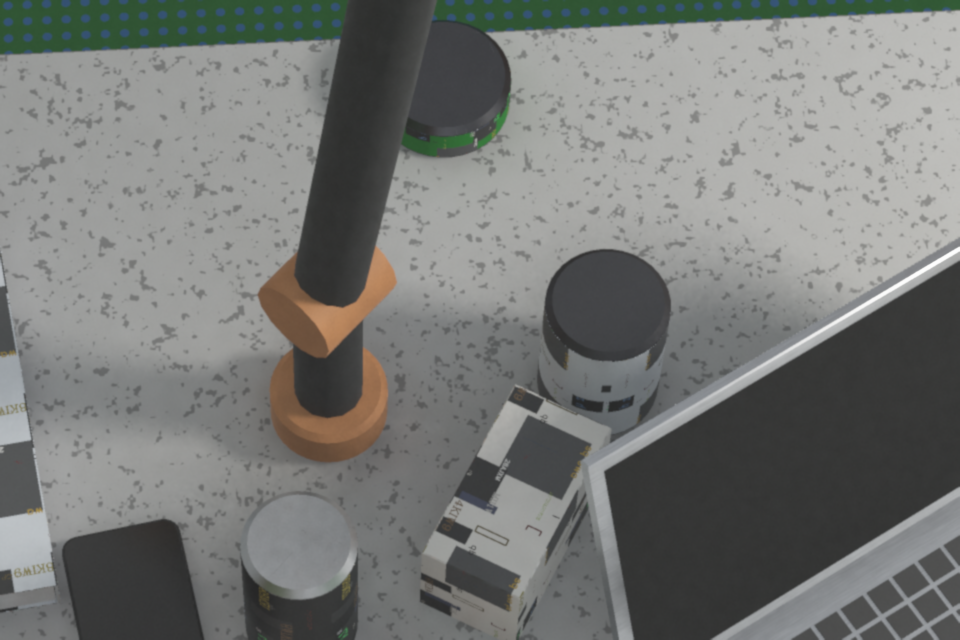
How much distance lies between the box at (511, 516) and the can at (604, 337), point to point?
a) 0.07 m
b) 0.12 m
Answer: b
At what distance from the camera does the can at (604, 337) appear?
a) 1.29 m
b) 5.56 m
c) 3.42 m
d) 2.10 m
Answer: d
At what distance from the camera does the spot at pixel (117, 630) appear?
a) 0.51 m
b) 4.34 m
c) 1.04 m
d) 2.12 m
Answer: d
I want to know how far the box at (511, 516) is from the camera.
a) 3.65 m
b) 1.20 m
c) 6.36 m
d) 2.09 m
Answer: d
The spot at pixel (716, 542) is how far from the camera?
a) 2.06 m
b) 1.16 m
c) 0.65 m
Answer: a
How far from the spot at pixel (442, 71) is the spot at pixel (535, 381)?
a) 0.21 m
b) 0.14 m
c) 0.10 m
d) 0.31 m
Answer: a
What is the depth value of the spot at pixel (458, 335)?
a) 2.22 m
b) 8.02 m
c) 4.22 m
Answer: a
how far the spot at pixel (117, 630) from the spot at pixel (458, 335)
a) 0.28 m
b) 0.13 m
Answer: a
